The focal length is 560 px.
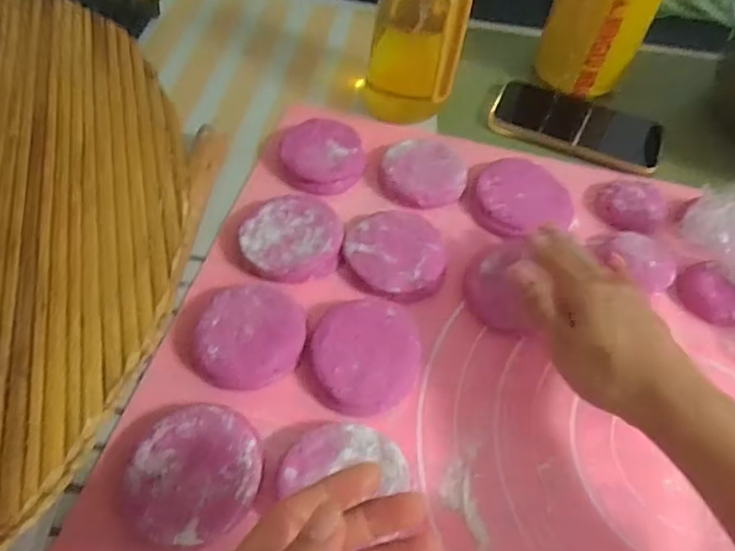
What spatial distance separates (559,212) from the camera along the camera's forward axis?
0.447 metres

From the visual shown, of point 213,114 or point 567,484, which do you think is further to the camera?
point 213,114

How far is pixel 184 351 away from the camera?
14.32 inches

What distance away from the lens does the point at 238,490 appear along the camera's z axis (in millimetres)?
305

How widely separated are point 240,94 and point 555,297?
0.354 meters

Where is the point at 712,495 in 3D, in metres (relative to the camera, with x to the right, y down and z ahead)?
(0.160, 0.102, 0.258)

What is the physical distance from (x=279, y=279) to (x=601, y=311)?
0.703ft

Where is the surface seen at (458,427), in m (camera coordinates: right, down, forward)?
(0.058, 0.097, 0.356)

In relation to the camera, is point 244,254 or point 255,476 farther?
point 244,254

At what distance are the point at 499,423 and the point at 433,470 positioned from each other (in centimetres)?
5.5

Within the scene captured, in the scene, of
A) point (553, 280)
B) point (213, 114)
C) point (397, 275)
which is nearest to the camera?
point (553, 280)

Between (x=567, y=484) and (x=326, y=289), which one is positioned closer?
(x=567, y=484)

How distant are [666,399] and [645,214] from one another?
22.5cm

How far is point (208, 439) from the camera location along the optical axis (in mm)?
319

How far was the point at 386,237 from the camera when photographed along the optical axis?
42.1cm

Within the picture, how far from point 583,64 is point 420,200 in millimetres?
239

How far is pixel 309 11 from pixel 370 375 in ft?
1.458

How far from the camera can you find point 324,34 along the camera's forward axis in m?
0.597

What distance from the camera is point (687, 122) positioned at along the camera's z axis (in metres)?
0.587

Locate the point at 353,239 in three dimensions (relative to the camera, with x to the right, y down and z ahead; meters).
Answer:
(-0.010, -0.027, 0.418)

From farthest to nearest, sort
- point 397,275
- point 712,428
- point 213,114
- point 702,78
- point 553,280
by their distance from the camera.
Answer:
1. point 702,78
2. point 213,114
3. point 397,275
4. point 553,280
5. point 712,428

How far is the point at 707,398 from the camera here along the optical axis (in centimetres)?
26.9

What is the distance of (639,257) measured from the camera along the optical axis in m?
0.417
